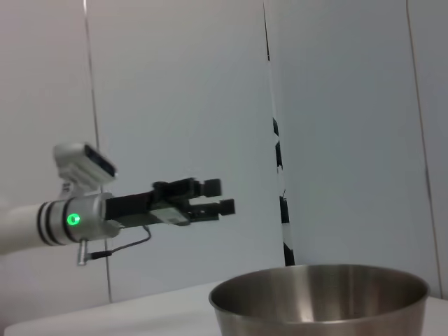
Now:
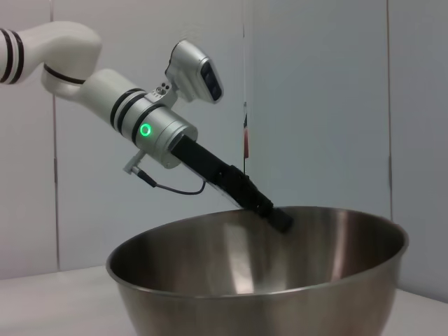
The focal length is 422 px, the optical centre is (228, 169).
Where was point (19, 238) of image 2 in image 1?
[73, 273]
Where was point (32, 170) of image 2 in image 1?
hidden
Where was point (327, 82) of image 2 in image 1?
[355, 101]
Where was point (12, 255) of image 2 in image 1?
[67, 290]
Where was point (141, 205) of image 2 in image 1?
[183, 233]
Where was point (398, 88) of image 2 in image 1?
[428, 101]
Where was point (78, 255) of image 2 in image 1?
[127, 285]
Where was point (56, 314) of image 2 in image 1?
out of view
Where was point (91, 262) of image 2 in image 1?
[140, 291]
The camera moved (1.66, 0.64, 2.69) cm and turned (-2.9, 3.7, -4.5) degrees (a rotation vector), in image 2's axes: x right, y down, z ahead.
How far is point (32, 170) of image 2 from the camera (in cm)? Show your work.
Match in image 1: hidden, so can't triangulate
Depth by eye ≈ 75.8 cm
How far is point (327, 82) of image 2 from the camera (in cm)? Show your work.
Match in image 1: (355, 101)
Lens distortion: small
Without the rotation = (355, 101) rotated by (2.9, -3.7, 4.5) degrees = (332, 89)
Disparity in y = 89 − 82 = 7 px, too small to triangulate
Depth by eye ≈ 77.0 cm
